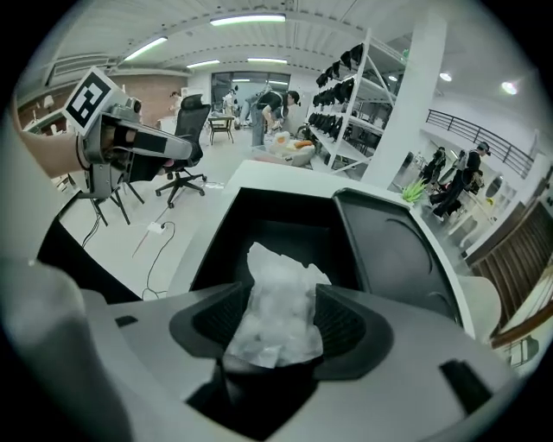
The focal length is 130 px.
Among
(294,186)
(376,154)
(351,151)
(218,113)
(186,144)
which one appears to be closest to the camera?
(186,144)

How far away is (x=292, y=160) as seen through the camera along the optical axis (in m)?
2.062

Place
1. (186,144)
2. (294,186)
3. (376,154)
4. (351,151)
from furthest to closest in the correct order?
(351,151), (376,154), (294,186), (186,144)

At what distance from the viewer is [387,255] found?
0.329 ft

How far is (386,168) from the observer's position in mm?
1124

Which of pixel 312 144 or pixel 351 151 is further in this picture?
pixel 312 144

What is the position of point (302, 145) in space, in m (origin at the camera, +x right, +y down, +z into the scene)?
(0.476, -1.532, 2.411)

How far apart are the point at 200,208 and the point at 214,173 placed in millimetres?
831

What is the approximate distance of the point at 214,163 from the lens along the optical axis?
2.080 metres

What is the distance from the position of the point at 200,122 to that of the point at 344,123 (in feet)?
5.002

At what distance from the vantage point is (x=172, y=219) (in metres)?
1.120

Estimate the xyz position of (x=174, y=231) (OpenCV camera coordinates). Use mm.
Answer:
(-991, 105, 1042)

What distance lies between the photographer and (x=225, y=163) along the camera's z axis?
7.005 feet

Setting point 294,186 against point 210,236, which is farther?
point 294,186

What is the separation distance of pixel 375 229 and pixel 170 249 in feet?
4.398

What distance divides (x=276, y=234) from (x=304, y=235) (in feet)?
0.133

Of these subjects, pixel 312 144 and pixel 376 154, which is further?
pixel 312 144

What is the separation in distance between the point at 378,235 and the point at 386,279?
0.050m

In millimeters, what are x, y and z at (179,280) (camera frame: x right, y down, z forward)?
(-118, 71, 123)

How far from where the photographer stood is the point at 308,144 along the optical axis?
94.75 inches

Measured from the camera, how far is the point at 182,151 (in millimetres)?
137

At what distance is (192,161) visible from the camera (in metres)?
1.161

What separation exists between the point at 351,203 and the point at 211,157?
2.831 metres
